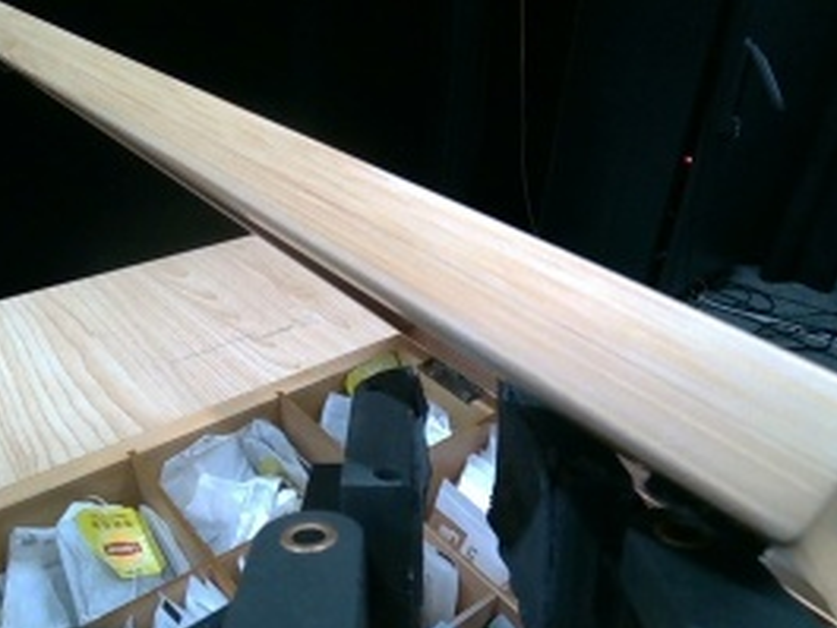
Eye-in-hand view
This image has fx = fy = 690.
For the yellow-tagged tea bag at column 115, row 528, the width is 2.1 centimeters.
